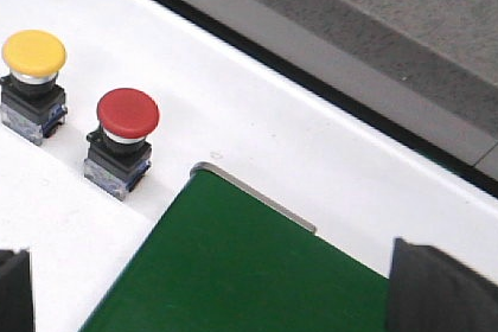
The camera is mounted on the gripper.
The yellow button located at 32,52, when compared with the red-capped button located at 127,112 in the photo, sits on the left.
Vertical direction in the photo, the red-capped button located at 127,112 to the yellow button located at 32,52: up.
